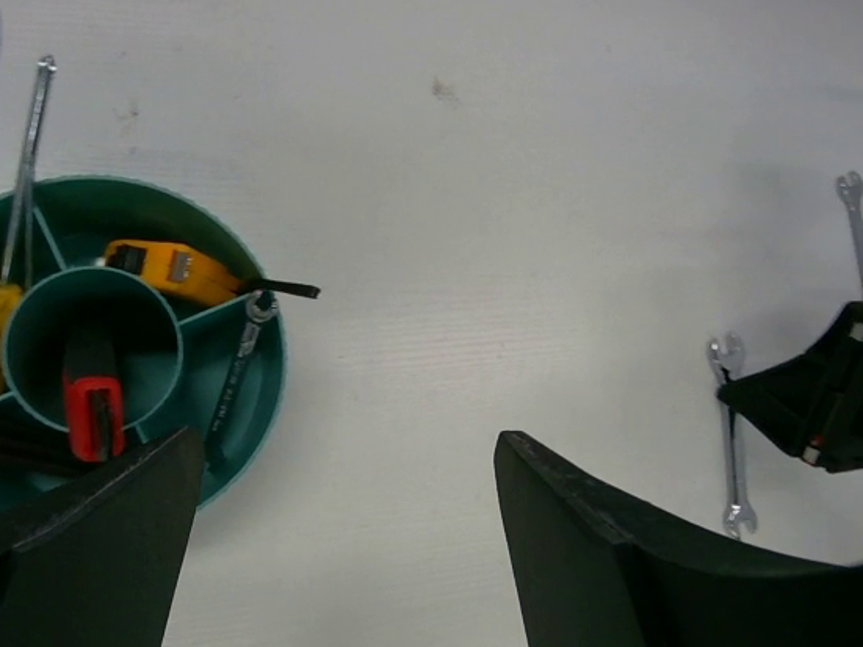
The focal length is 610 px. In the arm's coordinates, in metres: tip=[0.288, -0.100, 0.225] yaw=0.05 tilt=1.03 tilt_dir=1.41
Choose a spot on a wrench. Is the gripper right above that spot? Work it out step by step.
Wrench: at (727, 353)
Where the gripper would land: (268, 439)
Error right in the image ≈ 0.352 m
Error up in the image ≈ 0.063 m
Image right, in the arm's axes = (cos(yaw), sin(yaw)) = (cos(0.05), sin(0.05)) = (0.999, 0.050)
Image up, in the arm's axes = (-sin(yaw), cos(yaw)) = (-0.050, 0.999)
Move = error right × image right + error up × image up = 0.352 × (0.999, 0.050) + 0.063 × (-0.050, 0.999) = (0.348, 0.081) m
Target = tip + move = (0.288, -0.100) + (0.348, 0.081) = (0.636, -0.019) m
Length of the move = √(0.348² + 0.081²) = 0.357 m
Lined up (within 0.02 m)? 0.357 ≥ 0.02, so no
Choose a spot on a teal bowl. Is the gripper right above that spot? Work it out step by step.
Teal bowl: at (121, 206)
Where the gripper would land: (268, 439)
Error right in the image ≈ -0.065 m
Error up in the image ≈ 0.102 m
Image right, in the arm's axes = (cos(yaw), sin(yaw)) = (cos(0.05), sin(0.05)) = (0.999, 0.050)
Image up, in the arm's axes = (-sin(yaw), cos(yaw)) = (-0.050, 0.999)
Move = error right × image right + error up × image up = -0.065 × (0.999, 0.050) + 0.102 × (-0.050, 0.999) = (-0.070, 0.099) m
Target = tip + move = (0.288, -0.100) + (-0.070, 0.099) = (0.218, -0.001) m
Length of the move = √((-0.070)² + 0.099²) = 0.121 m
Lined up (within 0.02 m)? 0.121 ≥ 0.02, so no
